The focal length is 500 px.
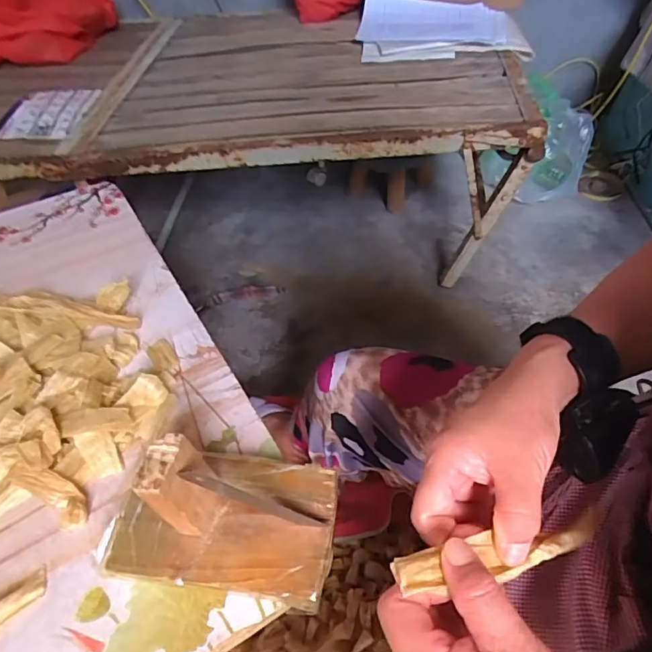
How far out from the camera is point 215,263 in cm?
125.0

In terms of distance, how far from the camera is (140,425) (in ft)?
1.345

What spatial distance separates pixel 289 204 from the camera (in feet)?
4.393

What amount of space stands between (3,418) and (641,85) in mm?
1351

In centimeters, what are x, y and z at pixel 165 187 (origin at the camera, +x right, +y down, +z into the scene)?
(-41.4, -36.1, 134.3)

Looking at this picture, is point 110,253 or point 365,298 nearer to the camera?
point 110,253

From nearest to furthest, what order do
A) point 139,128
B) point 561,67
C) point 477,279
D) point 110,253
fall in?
point 110,253 < point 139,128 < point 477,279 < point 561,67

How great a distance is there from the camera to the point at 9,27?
118.4 cm

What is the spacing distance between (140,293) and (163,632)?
32.6 cm

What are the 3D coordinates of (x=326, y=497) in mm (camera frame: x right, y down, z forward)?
(1, 119, 347)

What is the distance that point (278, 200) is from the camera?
1345 millimetres

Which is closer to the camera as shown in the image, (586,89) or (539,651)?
(539,651)

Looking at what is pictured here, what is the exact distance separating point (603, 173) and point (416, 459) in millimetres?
1099

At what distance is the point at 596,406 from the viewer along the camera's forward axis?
12.30 inches

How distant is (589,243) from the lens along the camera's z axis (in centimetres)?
111.1

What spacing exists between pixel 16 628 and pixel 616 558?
0.379 metres

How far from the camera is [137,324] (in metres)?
0.492

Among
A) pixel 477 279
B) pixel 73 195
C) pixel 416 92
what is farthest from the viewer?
pixel 477 279

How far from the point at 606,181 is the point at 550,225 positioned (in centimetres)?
21.6

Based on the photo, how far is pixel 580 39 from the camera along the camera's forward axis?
1136 mm

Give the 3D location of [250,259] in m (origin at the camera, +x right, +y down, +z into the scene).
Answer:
(-0.180, -0.162, 1.245)

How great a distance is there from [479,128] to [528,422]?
2.166ft

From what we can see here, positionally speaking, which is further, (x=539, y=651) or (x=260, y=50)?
(x=260, y=50)
